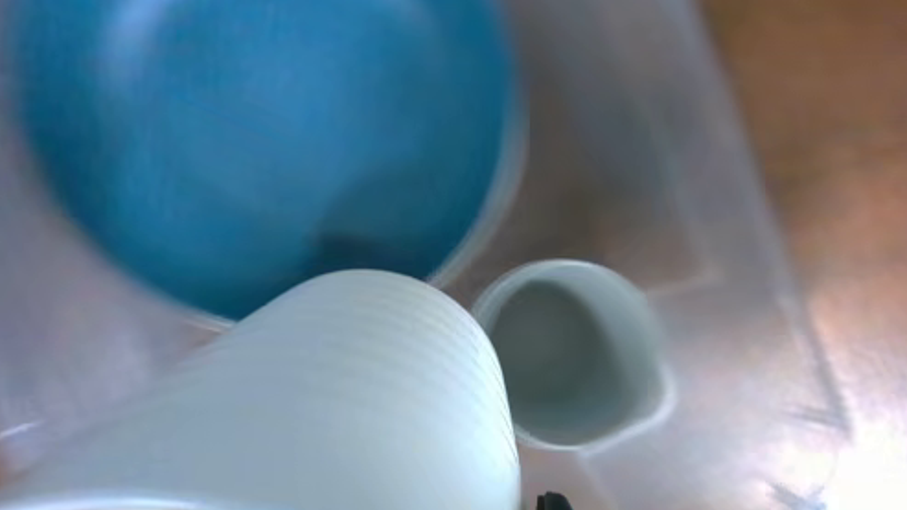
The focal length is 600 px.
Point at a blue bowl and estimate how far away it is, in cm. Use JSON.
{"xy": [275, 120], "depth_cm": 30.4}
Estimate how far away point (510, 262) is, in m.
0.352
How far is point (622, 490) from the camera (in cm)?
36.7
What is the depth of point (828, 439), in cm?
39.3
